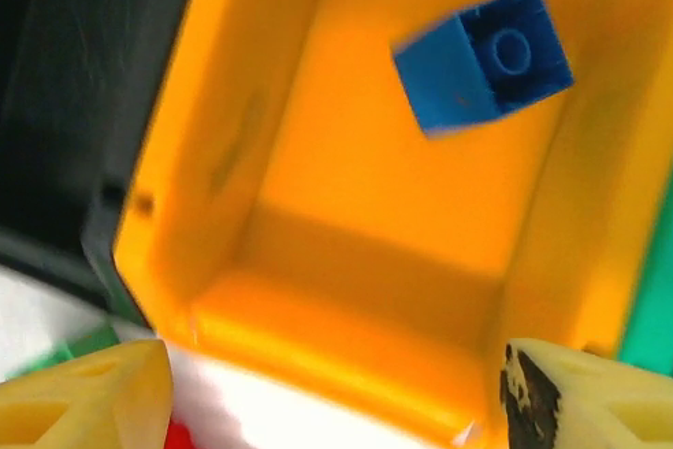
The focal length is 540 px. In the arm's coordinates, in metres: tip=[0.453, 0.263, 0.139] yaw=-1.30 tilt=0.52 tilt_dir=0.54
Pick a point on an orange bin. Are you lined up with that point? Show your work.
Orange bin: at (305, 244)
Going straight down, the gripper lands at: (376, 269)
Offset right in the image ≈ -0.026 m
Offset up in the image ≈ 0.009 m
Image right, in the arm's axes = (cos(yaw), sin(yaw)) = (cos(-1.30), sin(-1.30)) = (0.267, -0.964)
Image up, in the arm's axes = (-sin(yaw), cos(yaw)) = (0.964, 0.267)
Move = offset right * image right + offset up * image up = -0.026 * (0.267, -0.964) + 0.009 * (0.964, 0.267) = (0.002, 0.027) m
Target = tip + move = (0.453, 0.263) + (0.002, 0.027) = (0.455, 0.290) m
Distance to move = sqrt(0.002^2 + 0.027^2) = 0.027 m
Lined up (within 0.02 m)? 0.027 >= 0.02, so no
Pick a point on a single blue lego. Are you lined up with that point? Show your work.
Single blue lego: at (482, 59)
Going straight down, the gripper lands at: (376, 269)
Offset right in the image ≈ 0.034 m
Offset up in the image ≈ 0.066 m
Image right, in the arm's axes = (cos(yaw), sin(yaw)) = (cos(-1.30), sin(-1.30)) = (0.267, -0.964)
Image up, in the arm's axes = (-sin(yaw), cos(yaw)) = (0.964, 0.267)
Move = offset right * image right + offset up * image up = 0.034 * (0.267, -0.964) + 0.066 * (0.964, 0.267) = (0.073, -0.015) m
Target = tip + move = (0.453, 0.263) + (0.073, -0.015) = (0.526, 0.248) m
Distance to move = sqrt(0.073^2 + (-0.015)^2) = 0.075 m
Lined up (within 0.02 m)? 0.075 >= 0.02, so no
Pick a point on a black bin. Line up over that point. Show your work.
Black bin: at (6, 41)
Going straight down, the gripper lands at: (376, 269)
Offset right in the image ≈ -0.154 m
Offset up in the image ≈ 0.093 m
Image right, in the arm's axes = (cos(yaw), sin(yaw)) = (cos(-1.30), sin(-1.30)) = (0.267, -0.964)
Image up, in the arm's axes = (-sin(yaw), cos(yaw)) = (0.964, 0.267)
Move = offset right * image right + offset up * image up = -0.154 * (0.267, -0.964) + 0.093 * (0.964, 0.267) = (0.049, 0.173) m
Target = tip + move = (0.453, 0.263) + (0.049, 0.173) = (0.502, 0.436) m
Distance to move = sqrt(0.049^2 + 0.173^2) = 0.180 m
Already lined up (within 0.02 m)? 0.180 >= 0.02, so no
